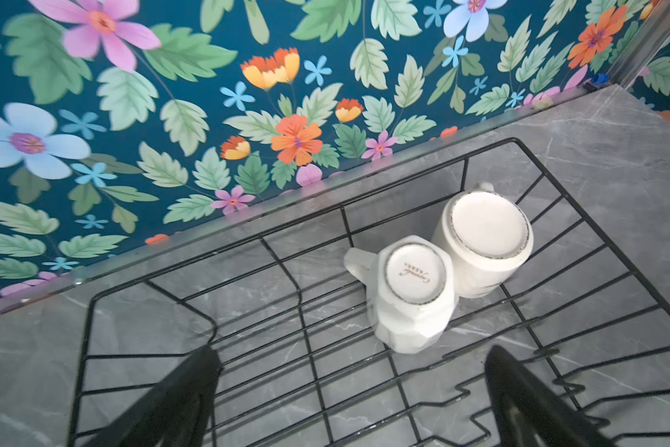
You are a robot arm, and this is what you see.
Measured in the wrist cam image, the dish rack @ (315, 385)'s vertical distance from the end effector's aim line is 20.5 centimeters down.
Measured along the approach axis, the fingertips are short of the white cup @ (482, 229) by 15.3 centimeters.
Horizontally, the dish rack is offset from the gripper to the left.
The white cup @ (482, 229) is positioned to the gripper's right.
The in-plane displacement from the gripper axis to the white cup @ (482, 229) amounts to 11.9 centimeters right and 4.5 centimeters down.
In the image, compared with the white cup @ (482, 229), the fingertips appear lower.
